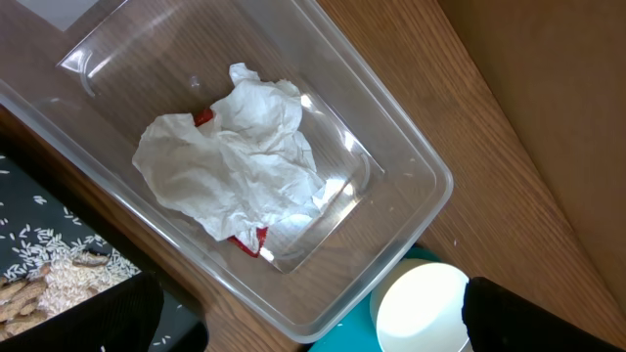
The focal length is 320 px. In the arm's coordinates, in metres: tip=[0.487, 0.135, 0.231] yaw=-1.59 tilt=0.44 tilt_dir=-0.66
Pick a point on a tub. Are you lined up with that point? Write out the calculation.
Tub: pixel (429, 186)
Going straight down, the gripper lands at: (254, 195)
Error right in the picture ≈ 0.145 m
Error up in the picture ≈ 0.009 m
Picture right, in the arm's axes = (cos(yaw), sin(yaw)) = (cos(-1.59), sin(-1.59)) = (-0.019, -1.000)
Picture up, in the arm's axes = (-sin(yaw), cos(yaw)) = (1.000, -0.019)
Move = error right × picture right + error up × picture up = 0.145 × (-0.019, -1.000) + 0.009 × (1.000, -0.019) = (0.006, -0.145) m
Goal = tip + move = (0.487, 0.135) + (0.006, -0.145) = (0.493, -0.010) m
Distance to move = √(0.006² + (-0.145)²) = 0.145 m
Lined up (within 0.02 m)? 0.145 ≥ 0.02, so no
